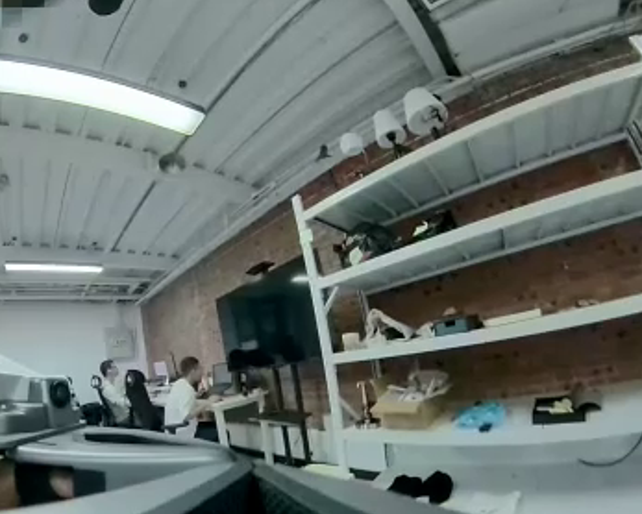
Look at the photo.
**Question:** I wonder if the point at (311,311) is further away from the camera than the point at (73,228).
**Answer:** no

**Question:** So how far away from us is the point at (124,244) in this picture? Use feet. Digits only.
**Answer:** 10.5

**Question:** Can you tell how far the point at (110,237) is from the camera? Use feet. Digits only.
**Answer:** 9.5

